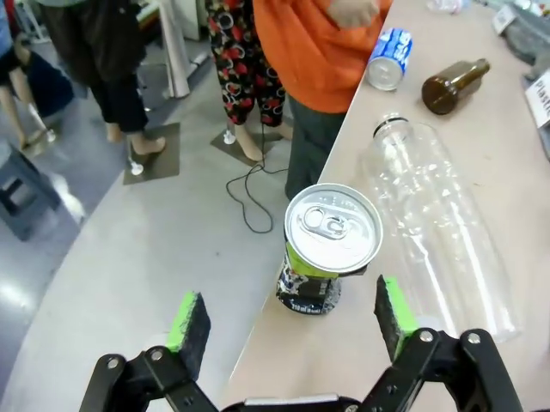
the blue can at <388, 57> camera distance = 35.3 cm.
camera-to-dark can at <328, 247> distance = 15.0 cm.
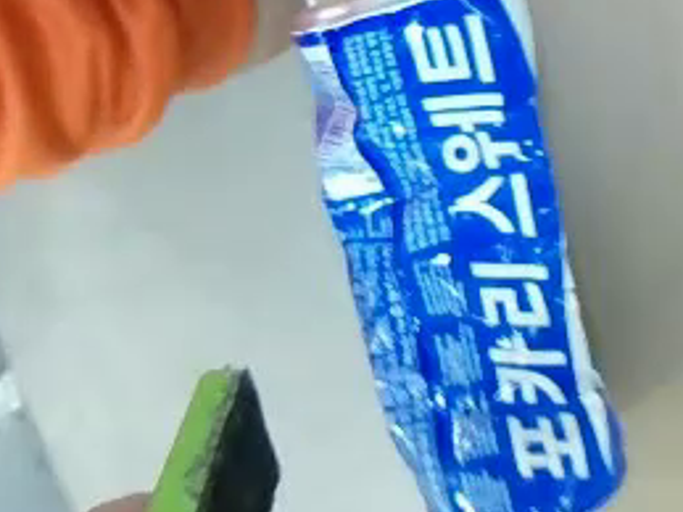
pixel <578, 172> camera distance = 22.7 cm.
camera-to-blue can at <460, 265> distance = 20.2 cm.
